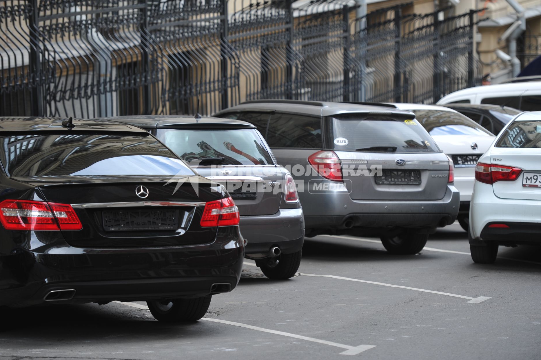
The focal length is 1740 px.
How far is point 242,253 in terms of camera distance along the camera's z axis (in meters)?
11.7

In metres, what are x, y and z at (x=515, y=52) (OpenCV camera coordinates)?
(8.91, -4.63, 63.00)

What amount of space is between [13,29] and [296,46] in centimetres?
858

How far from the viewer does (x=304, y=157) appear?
59.9ft

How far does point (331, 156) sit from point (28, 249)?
8.00 metres

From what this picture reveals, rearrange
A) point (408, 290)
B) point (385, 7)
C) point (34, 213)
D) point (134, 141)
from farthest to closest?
1. point (385, 7)
2. point (408, 290)
3. point (134, 141)
4. point (34, 213)

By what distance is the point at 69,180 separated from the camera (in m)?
10.6

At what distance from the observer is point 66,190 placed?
10.4 metres

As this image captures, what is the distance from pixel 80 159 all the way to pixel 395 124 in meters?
8.23

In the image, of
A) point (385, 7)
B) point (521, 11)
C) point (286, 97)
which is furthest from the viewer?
point (521, 11)

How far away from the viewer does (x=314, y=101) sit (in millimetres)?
19624

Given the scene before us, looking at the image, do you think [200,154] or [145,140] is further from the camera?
[200,154]

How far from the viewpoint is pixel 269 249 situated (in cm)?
1537

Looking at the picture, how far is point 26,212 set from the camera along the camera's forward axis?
10.3 meters

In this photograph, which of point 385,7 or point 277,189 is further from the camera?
point 385,7

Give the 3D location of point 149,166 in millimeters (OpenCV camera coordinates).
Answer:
(-805, -90, 11539)

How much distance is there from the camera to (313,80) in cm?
3537

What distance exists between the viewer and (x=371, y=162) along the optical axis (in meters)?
18.0

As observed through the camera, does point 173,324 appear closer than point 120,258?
No

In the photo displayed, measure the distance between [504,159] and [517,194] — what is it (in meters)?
0.40

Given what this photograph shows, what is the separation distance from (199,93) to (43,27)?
3374 mm

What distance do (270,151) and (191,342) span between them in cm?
510

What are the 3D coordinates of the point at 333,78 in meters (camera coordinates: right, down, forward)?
(1.46, -2.37, 40.44)
